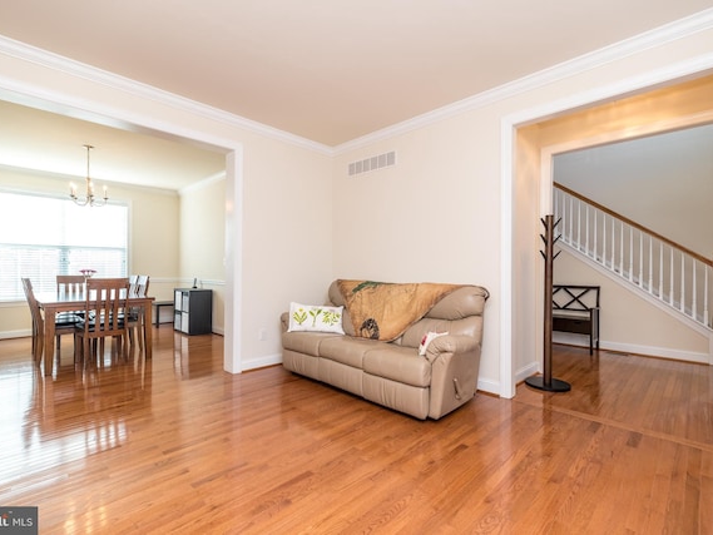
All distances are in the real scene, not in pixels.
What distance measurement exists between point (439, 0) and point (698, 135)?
5.14 m

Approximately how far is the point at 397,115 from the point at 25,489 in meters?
3.90

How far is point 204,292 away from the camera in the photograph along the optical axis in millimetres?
5930

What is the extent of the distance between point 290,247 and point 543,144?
3.00 m

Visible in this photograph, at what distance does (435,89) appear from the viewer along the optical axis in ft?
10.4

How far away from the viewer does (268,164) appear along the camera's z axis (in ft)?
13.4

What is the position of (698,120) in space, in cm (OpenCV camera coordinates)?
(291, -125, 310)

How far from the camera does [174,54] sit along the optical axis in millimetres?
2659

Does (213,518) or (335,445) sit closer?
(213,518)

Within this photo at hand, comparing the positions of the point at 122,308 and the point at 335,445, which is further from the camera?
the point at 122,308

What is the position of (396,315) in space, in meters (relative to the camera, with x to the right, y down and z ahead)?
(0.38, 0.45, 3.41)

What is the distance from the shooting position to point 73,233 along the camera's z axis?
6130 millimetres

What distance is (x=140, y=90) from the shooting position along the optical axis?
3112mm

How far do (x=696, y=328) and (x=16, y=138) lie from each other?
8.51 metres

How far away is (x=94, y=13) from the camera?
7.28 feet

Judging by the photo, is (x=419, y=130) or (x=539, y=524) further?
(x=419, y=130)

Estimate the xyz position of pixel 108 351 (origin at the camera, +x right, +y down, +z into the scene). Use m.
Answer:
(-3.19, 1.08, 4.59)

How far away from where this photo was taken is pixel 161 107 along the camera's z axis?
129 inches

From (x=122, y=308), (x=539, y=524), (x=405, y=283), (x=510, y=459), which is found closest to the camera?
(x=539, y=524)

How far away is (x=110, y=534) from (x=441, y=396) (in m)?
1.97

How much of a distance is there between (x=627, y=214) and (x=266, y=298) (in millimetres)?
5496

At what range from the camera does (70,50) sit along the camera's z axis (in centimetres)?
261

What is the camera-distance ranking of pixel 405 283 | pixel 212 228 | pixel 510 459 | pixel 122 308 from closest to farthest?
pixel 510 459 → pixel 405 283 → pixel 122 308 → pixel 212 228
